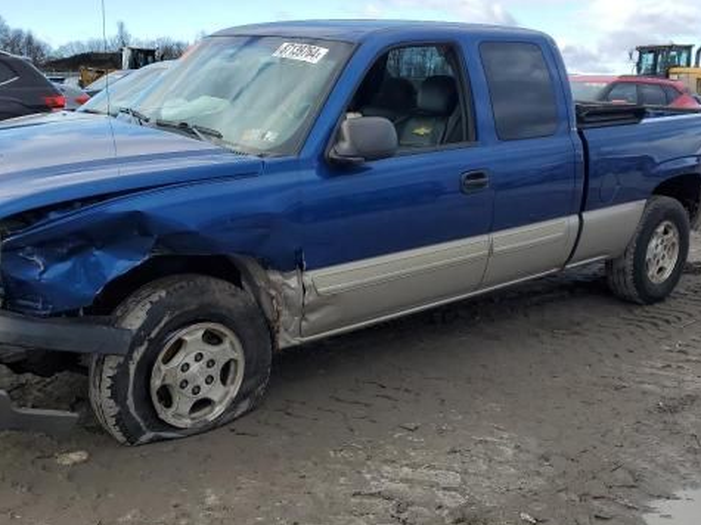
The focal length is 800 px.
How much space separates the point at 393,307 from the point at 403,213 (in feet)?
1.75

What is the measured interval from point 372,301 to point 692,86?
24464mm

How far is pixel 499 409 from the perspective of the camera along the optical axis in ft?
13.8

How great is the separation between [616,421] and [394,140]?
1.81 metres

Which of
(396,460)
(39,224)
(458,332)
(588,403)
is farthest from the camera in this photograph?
(458,332)

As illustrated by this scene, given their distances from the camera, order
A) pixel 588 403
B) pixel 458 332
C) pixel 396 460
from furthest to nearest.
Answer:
pixel 458 332 → pixel 588 403 → pixel 396 460

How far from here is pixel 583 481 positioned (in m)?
3.51

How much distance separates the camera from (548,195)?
4928 millimetres

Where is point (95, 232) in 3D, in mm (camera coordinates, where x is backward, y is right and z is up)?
(-3114, -1005, 119)

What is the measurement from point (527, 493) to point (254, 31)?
2.91 meters

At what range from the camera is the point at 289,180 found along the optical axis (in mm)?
3697

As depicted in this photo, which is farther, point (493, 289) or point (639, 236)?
point (639, 236)

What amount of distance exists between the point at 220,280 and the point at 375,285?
88 centimetres

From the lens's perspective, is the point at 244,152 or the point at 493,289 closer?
the point at 244,152

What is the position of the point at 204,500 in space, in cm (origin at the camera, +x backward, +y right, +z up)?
(-317, -58, -95)

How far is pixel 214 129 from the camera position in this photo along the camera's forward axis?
4023 mm

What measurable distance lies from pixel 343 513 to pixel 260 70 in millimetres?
2320

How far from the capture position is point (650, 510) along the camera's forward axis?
333cm

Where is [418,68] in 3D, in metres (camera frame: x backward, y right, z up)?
(-4.59, 0.38, 1.10)

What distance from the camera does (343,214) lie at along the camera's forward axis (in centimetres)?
388

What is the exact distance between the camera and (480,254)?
461 cm

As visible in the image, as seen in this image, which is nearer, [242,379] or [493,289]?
[242,379]

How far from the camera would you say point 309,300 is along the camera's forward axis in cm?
387
